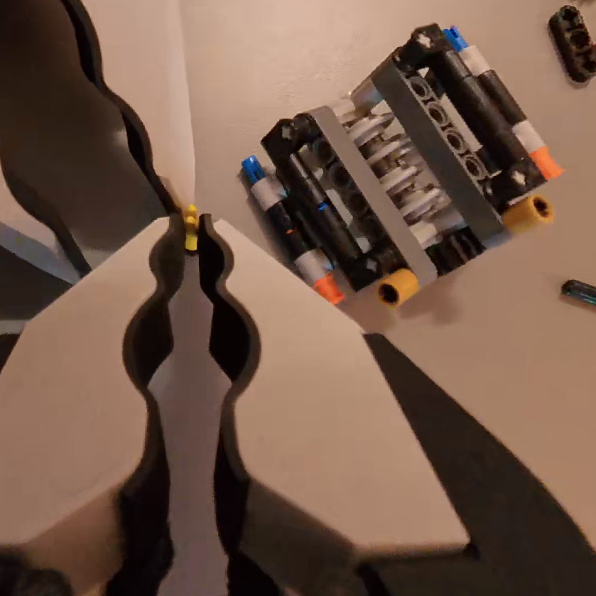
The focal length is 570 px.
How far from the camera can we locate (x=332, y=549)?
2.64 inches

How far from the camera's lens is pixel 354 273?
0.501ft

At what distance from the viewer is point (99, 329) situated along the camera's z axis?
90mm

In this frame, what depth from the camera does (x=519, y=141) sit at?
0.496 feet

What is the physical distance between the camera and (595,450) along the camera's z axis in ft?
0.592

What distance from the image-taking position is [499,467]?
8.0cm

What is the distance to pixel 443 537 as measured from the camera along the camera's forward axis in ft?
0.229

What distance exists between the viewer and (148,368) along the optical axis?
100 millimetres

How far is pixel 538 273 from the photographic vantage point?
183 millimetres
